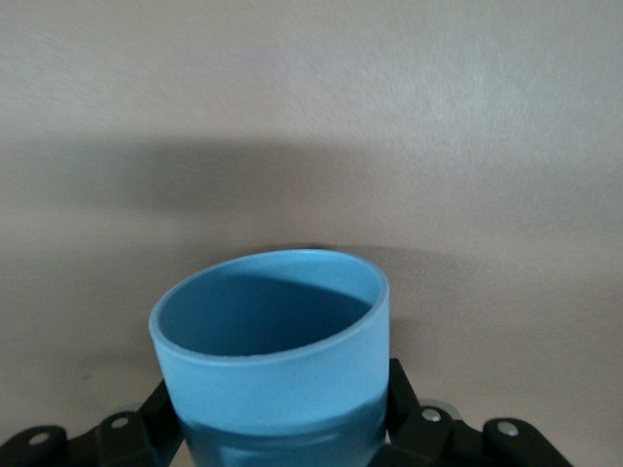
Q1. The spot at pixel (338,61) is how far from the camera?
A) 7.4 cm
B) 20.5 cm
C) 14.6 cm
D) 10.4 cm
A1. C

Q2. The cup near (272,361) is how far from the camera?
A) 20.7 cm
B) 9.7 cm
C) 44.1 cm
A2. B

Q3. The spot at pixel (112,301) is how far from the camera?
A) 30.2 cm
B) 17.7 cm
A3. B

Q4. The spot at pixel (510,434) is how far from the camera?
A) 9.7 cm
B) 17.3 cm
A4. A

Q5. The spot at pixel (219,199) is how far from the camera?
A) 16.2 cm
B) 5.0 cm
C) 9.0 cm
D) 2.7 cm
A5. A

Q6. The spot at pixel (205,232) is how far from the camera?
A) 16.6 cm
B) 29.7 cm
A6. A

